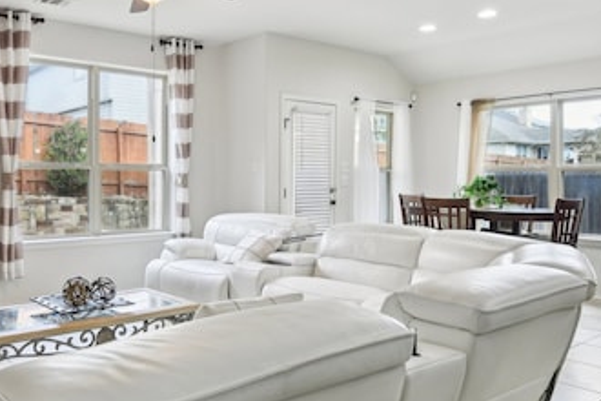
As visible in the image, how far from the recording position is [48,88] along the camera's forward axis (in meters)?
5.02

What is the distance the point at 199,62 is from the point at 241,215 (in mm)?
1873

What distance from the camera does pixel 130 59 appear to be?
548cm

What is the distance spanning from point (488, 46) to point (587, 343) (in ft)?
10.8

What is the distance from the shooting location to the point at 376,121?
286 inches

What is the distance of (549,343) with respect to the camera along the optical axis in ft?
7.30

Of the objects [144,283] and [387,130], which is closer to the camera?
[144,283]

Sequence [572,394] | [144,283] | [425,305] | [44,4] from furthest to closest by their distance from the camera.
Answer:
1. [144,283]
2. [44,4]
3. [572,394]
4. [425,305]

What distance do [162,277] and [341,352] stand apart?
3.66 meters

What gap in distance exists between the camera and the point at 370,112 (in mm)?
6948

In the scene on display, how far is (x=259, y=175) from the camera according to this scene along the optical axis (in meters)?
5.84

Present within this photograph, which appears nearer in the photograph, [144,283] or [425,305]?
[425,305]

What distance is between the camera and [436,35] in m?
6.15

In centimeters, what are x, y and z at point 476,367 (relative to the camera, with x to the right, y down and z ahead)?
(51, 50, 186)

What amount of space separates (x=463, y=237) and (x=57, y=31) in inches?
150

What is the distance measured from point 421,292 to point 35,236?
4.15m

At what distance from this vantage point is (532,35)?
20.1ft

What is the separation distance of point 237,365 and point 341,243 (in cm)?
341

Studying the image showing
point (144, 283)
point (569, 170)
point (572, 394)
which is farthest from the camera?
point (569, 170)

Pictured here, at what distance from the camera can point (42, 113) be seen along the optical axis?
4979 mm

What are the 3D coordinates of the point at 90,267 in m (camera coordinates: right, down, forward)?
(-1.99, 0.63, 5.21)

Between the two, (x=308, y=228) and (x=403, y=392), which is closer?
(x=403, y=392)

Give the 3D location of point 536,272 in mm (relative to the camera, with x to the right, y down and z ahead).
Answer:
(779, 240, 2127)
